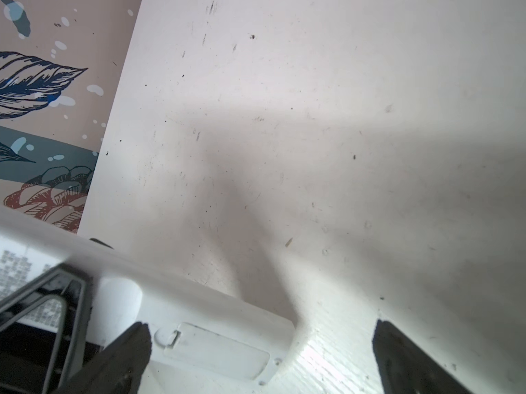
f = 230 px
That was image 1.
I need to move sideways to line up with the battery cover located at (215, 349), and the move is 2.5 centimetres left.
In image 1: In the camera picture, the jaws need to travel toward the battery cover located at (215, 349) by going down.
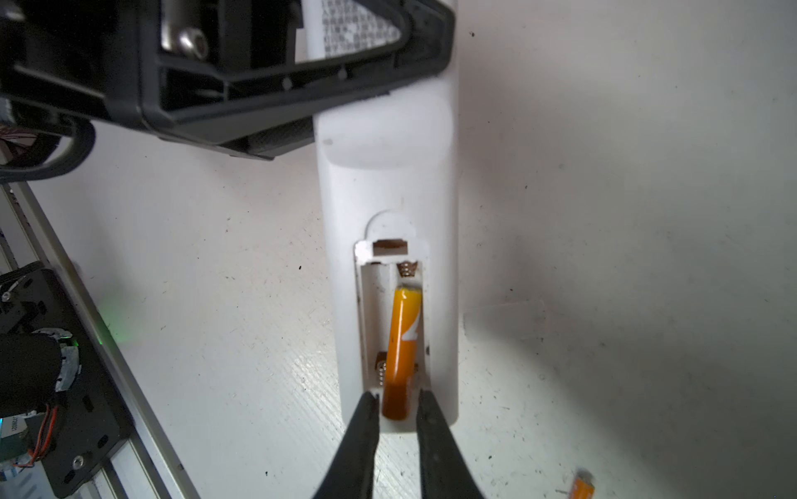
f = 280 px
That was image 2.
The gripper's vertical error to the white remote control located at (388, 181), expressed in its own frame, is 6.4 centimetres up.
